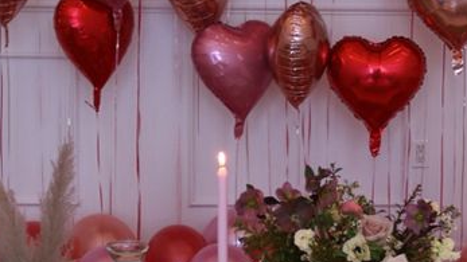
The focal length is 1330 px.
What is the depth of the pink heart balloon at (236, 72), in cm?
375.4
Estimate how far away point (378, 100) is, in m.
3.723
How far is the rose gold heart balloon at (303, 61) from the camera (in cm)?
370.7
